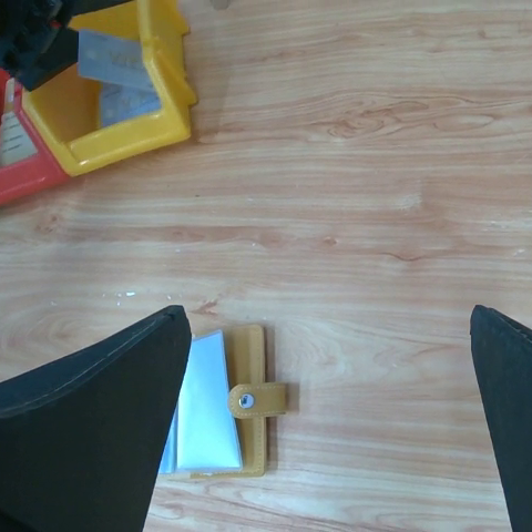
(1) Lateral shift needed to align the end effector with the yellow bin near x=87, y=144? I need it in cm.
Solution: 20.4 centimetres to the left
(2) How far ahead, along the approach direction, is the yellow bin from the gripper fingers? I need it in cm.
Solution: 25.8 centimetres
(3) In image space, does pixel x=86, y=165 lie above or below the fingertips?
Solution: above
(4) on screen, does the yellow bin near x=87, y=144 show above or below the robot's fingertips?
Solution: above
